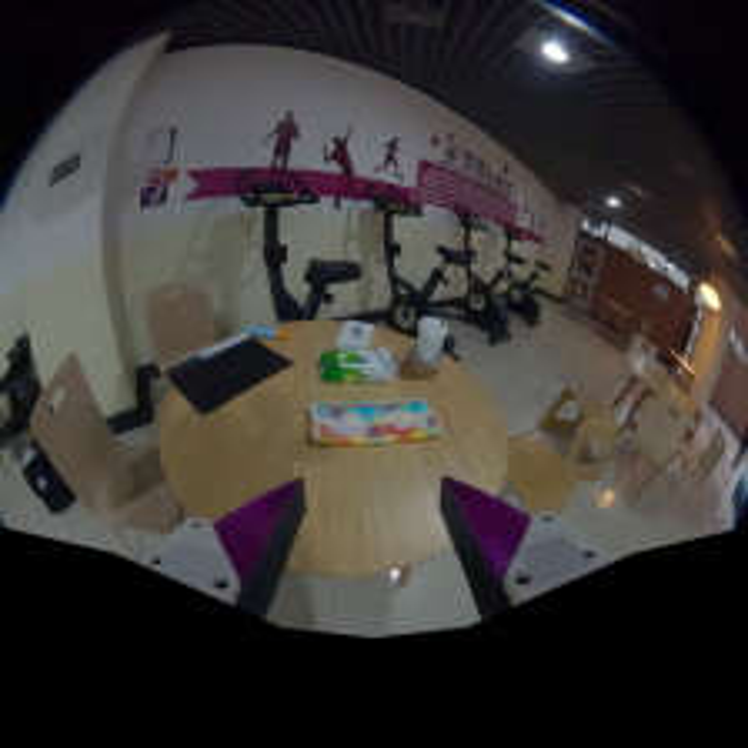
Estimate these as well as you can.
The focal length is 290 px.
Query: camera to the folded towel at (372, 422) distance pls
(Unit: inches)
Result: 25.5 in
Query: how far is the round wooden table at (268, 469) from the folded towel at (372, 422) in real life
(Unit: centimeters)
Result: 25.0 cm
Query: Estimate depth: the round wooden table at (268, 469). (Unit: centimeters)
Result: 50.9 cm
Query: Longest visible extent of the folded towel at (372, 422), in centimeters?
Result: 28.4 cm
